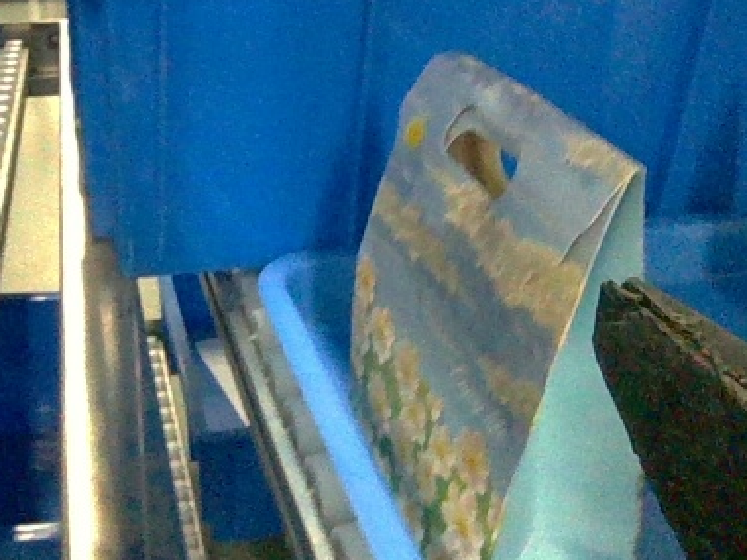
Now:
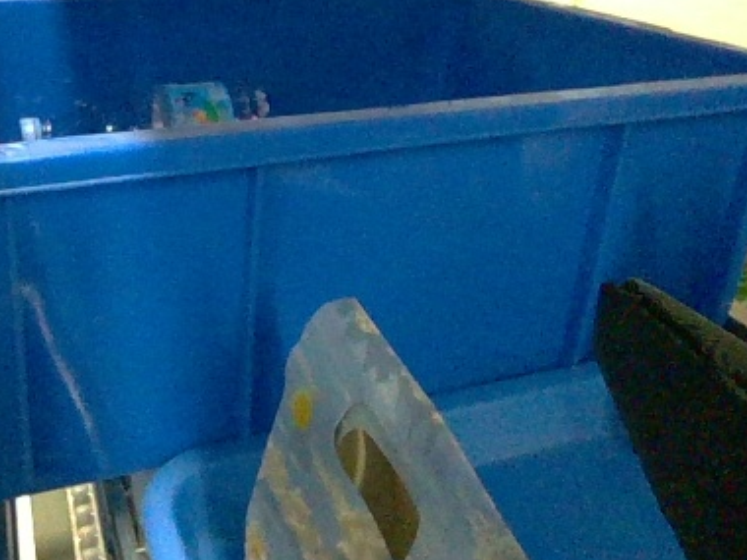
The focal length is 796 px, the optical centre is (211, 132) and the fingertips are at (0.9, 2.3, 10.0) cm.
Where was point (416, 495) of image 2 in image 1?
[516, 149]
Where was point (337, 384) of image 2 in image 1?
[446, 101]
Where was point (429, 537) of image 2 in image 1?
[527, 162]
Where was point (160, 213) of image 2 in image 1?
[288, 11]
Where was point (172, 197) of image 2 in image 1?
out of view
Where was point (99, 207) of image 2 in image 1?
[237, 0]
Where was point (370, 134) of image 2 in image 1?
out of view
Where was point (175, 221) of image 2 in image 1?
[301, 21]
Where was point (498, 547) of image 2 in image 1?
[586, 145]
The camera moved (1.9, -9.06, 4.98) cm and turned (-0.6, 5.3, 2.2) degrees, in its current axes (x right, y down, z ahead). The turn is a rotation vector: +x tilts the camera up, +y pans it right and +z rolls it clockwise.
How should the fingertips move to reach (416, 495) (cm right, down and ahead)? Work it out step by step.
Match in image 1: (516, 149)
Lens distortion: small
Without the rotation = (516, 149) rotated by (0.6, -5.3, -2.2) degrees = (434, 130)
Parallax in y = 130 − 495 = -365 px
Pixels from centre = 130 − 132 = -2 px
Depth = (focal length × move down − pixels from centre × move ahead) ÷ parallax = (796 × (-9.06) − (-2) × 4.98) ÷ (-365) = (-7211.76 − (-9.96)) ÷ (-365) = -7201.8 ÷ (-365) = 19.7 cm
Right of the camera = (x − centre x) × depth ÷ focal length = (416 − 211) × 19.7 ÷ 796 = 5.1 cm
Down from the camera = (y − centre y) × depth ÷ focal length = (495 − 132) × 19.7 ÷ 796 = 9.0 cm
From the fingertips = (right, down, depth) − fingertips = (5.1, 9.0, 19.7) − (0.9, 2.3, 10.0) = (4.2, 6.7, 9.7) cm
Would closing now pinch that exact spot? no
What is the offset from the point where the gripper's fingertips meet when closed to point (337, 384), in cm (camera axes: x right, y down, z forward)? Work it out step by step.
Match in image 1: (446, 101)
Lens distortion: small
Without the rotation = (446, 101) rotated by (0.6, -5.3, -2.2) degrees = (366, 86)
Parallax in y = 86 − 384 = -298 px
Pixels from centre = 86 − 132 = -46 px
Depth = (focal length × move down − pixels from centre × move ahead) ÷ parallax = (796 × (-9.06) − (-46) × 4.98) ÷ (-298) = (-7211.76 − (-229.08)) ÷ (-298) = -6982.68 ÷ (-298) = 23.4 cm
Right of the camera = (x − centre x) × depth ÷ focal length = (337 − 211) × 23.4 ÷ 796 = 3.7 cm
Down from the camera = (y − centre y) × depth ÷ focal length = (384 − 132) × 23.4 ÷ 796 = 7.4 cm
From the fingertips = (right, down, depth) − fingertips = (3.7, 7.4, 23.4) − (0.9, 2.3, 10.0) = (2.8, 5.1, 13.4) cm
Would closing now pinch that exact spot? no
